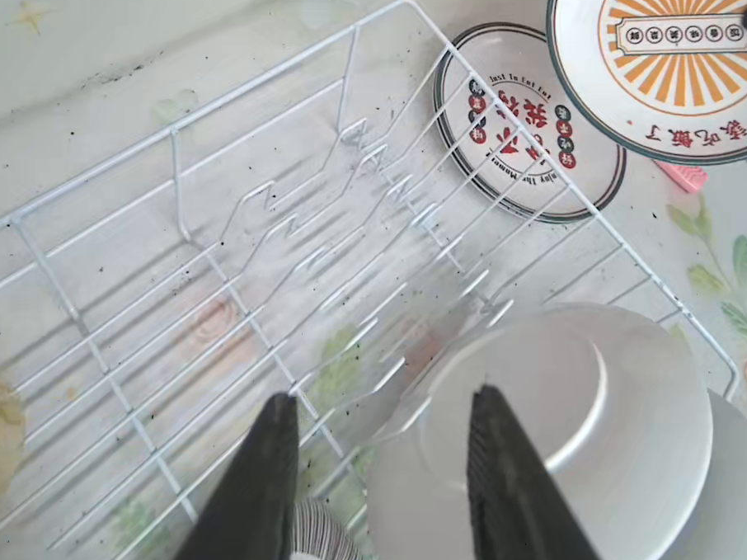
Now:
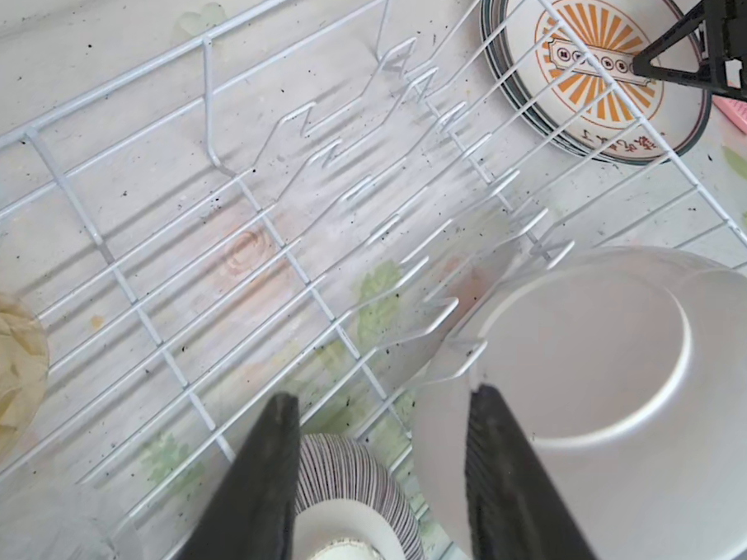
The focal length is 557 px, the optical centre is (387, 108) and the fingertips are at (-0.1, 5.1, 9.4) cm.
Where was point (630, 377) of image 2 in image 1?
[556, 419]
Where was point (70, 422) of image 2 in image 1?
[43, 490]
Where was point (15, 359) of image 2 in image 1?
out of view
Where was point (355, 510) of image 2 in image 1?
out of view
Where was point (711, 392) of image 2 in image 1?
[625, 429]
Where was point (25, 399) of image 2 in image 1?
[2, 467]
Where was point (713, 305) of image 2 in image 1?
[627, 353]
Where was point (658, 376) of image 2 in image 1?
[579, 417]
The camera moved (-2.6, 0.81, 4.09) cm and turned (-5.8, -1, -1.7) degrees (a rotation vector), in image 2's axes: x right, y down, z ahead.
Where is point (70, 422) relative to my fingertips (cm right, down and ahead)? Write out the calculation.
Same point in image 1: (43, 490)
Lens distortion: small, but non-square pixels can throw off triangulation
Depth by eye ≈ 28.5 cm
Right of the camera ≈ -16.2 cm
Down from the camera ≈ 15.1 cm
From the fingertips = (right, down, depth) - fingertips = (-16.2, 15.1, 28.5) - (-0.1, 5.1, 9.4) = (-16.1, 10.0, 19.1) cm
Would closing now pinch that exact spot? no
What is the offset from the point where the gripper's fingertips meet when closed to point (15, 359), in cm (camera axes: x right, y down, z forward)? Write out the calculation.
Same point in image 1: out of view, so can't triangulate
Depth by eye ≈ 24.4 cm
Right of the camera ≈ -16.3 cm
Down from the camera ≈ 10.3 cm
From the fingertips = (right, down, depth) - fingertips = (-16.3, 10.3, 24.4) - (-0.1, 5.1, 9.4) = (-16.2, 5.2, 15.0) cm
Would closing now pinch that exact spot? no
